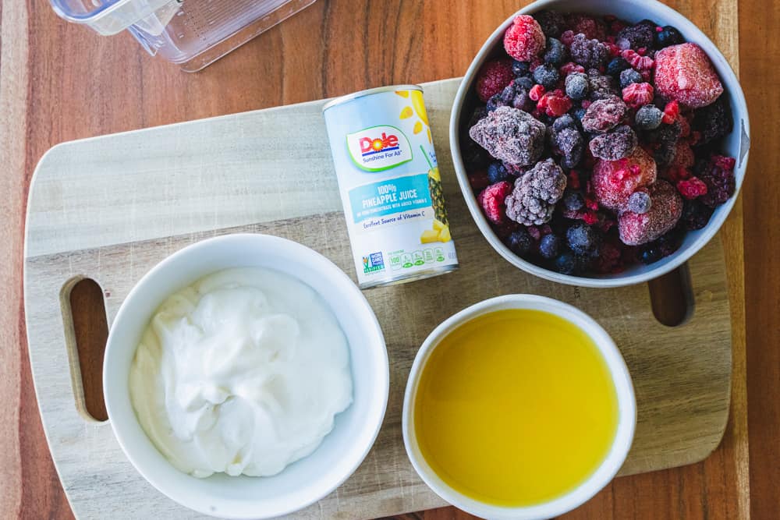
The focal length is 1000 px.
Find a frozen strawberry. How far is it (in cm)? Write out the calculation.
Location: (686, 76)
Opposite edges: (657, 52), (715, 99)
Size in the image = sqrt((715 - 657)^2 + (99 - 52)^2) = 75 px
Physical size: about 3.6 cm
Depth = focal length * physical size / size in the image = 1000 * 3.6 / 75 = 48.0 cm
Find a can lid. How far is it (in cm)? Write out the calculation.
Location: (369, 93)
Opposite edges: (323, 105), (419, 85)
Size in the image = sqrt((419 - 323)^2 + (105 - 85)^2) = 98 px
Physical size: about 5.0 cm
Depth = focal length * physical size / size in the image = 1000 * 5.0 / 98 = 51.0 cm
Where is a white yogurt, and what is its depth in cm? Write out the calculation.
Location: (240, 373)
Opposite edges: (142, 425), (337, 323)
Size in the image = sqrt((337 - 142)^2 + (425 - 323)^2) = 220 px
Physical size: about 11.1 cm
Depth = focal length * physical size / size in the image = 1000 * 11.1 / 220 = 50.5 cm
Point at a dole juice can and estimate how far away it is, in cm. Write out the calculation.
Location: (390, 185)
Opposite edges: (370, 90), (410, 280)
Size in the image = sqrt((410 - 370)^2 + (280 - 90)^2) = 194 px
Physical size: about 9.9 cm
Depth = focal length * physical size / size in the image = 1000 * 9.9 / 194 = 51.0 cm
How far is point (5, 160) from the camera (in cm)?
57.4
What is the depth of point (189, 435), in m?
0.50
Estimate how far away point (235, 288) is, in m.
0.51
